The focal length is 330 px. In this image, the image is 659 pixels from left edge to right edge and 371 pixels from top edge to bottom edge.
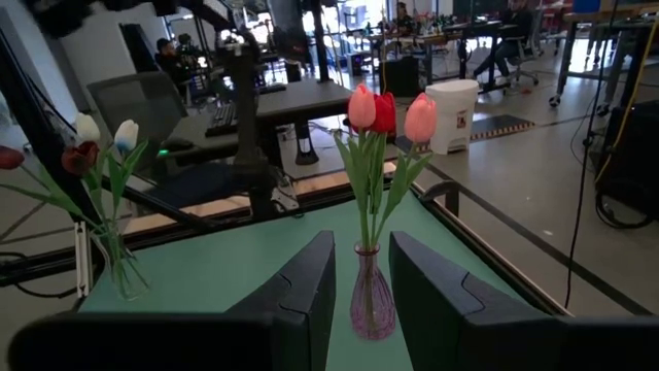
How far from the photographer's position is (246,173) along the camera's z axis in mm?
723

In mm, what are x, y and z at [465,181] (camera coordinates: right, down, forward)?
(1011, -43, 2537)

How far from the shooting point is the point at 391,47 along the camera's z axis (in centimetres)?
480.2

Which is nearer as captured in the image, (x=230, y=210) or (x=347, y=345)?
(x=347, y=345)

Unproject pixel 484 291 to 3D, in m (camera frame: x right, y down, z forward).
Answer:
(0.030, 0.021, 0.067)

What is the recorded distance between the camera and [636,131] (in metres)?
1.830

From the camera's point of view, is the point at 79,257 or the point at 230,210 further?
the point at 230,210

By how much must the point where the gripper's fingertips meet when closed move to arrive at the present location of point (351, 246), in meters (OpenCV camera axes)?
(0.028, 0.099, 0.561)

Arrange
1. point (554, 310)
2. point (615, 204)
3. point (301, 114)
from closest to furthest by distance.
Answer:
point (554, 310) < point (301, 114) < point (615, 204)

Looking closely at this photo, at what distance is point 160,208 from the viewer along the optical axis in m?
0.728

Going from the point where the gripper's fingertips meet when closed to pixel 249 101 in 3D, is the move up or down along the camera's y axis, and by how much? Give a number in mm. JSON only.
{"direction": "up", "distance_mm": 199}

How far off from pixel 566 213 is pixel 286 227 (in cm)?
201.4

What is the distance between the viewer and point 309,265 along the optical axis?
7.9cm

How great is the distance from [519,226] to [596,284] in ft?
1.693

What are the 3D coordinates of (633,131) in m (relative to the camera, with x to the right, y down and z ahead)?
(1.673, -0.312, 1.846)

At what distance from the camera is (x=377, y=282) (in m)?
0.455

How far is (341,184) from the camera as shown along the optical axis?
896mm

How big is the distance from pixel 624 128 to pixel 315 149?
95.35 inches

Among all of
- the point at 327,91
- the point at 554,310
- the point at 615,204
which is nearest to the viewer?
the point at 554,310

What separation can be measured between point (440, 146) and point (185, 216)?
267.6 centimetres

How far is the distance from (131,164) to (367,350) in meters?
0.449

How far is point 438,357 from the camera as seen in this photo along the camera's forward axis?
0.227 ft

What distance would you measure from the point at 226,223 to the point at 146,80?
4.601ft

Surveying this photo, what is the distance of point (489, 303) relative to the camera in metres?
0.062

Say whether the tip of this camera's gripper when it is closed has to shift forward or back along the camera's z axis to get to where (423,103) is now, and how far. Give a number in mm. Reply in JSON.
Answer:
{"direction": "forward", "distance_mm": 229}

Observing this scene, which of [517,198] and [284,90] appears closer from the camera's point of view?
[284,90]

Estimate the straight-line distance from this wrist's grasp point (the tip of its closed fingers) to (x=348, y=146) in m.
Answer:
0.333
